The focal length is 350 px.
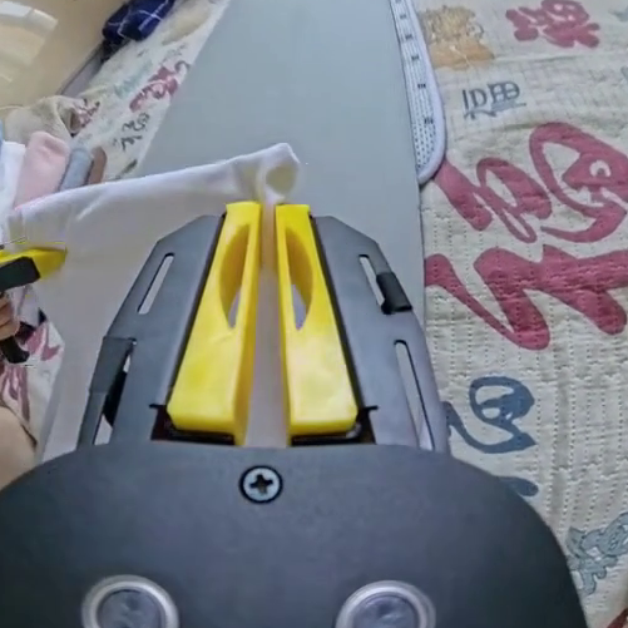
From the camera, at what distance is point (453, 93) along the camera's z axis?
35.0cm

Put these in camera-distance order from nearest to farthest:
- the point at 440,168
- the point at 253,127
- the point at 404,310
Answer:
1. the point at 404,310
2. the point at 440,168
3. the point at 253,127

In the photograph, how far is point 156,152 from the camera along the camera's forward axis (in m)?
0.525

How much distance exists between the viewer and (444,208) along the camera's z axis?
314 millimetres

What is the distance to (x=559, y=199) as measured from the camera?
0.273m

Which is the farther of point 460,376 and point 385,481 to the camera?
point 460,376

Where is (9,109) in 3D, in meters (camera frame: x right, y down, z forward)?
(-1.135, -0.682, 0.839)

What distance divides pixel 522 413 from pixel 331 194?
26.6 centimetres

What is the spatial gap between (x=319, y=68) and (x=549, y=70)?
323 mm

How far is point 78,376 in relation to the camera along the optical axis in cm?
39.4

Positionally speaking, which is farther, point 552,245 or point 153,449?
point 552,245

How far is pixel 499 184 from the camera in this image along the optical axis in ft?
0.995

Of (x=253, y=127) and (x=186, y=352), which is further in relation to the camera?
(x=253, y=127)

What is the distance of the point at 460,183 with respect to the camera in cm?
31.5

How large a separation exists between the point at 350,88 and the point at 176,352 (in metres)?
0.445

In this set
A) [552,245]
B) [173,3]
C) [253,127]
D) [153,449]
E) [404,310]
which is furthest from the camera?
[173,3]

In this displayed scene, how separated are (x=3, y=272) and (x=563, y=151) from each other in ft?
1.677

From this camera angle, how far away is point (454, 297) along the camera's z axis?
29.4cm

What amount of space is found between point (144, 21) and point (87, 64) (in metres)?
0.358

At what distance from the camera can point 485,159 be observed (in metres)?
0.311

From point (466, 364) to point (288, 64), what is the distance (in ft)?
1.639

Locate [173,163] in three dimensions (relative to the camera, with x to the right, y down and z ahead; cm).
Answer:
(-21.9, -22.7, 48.6)

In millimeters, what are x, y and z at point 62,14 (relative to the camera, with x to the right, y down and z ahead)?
(-1073, -1206, 871)
